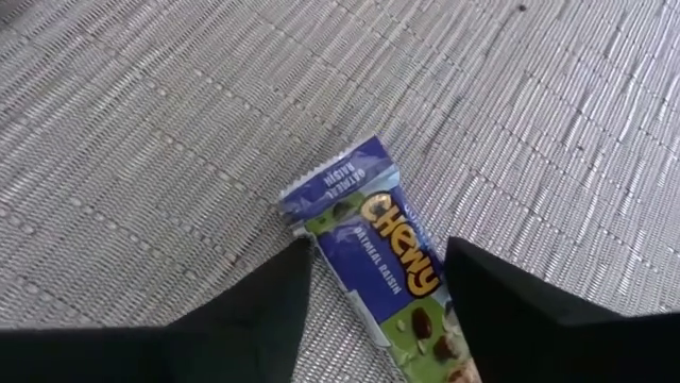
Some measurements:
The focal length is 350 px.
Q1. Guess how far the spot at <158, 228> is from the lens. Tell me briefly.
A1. It's 10.9 cm away.

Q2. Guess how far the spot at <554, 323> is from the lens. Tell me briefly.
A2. It's 5.7 cm away.

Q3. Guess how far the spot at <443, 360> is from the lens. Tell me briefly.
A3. It's 10.9 cm away.

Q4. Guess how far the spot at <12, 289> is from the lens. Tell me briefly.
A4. It's 9.7 cm away.

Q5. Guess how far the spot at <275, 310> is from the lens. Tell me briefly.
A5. It's 7.0 cm away.

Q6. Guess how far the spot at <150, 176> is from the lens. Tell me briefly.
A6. It's 11.2 cm away.

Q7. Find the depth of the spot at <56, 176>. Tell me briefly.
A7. The camera is 10.5 cm from the spot at <56, 176>.

